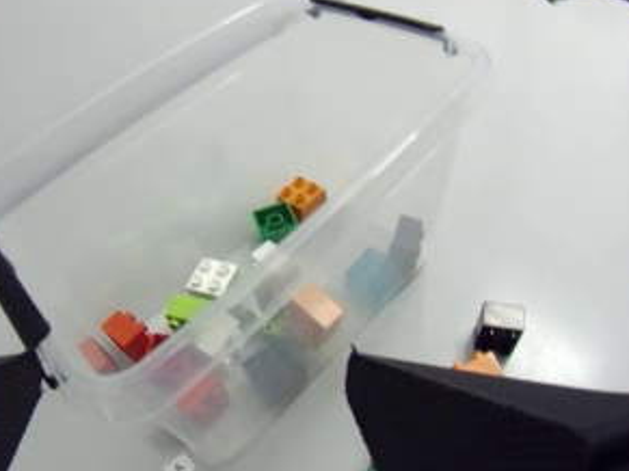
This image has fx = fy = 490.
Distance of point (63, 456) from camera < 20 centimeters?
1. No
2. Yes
1

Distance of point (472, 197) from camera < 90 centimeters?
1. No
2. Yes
2

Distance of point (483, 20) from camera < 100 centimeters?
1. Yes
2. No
1

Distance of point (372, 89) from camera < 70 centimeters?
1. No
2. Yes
2

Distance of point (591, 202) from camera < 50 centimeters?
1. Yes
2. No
1

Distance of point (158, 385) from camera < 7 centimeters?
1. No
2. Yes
1

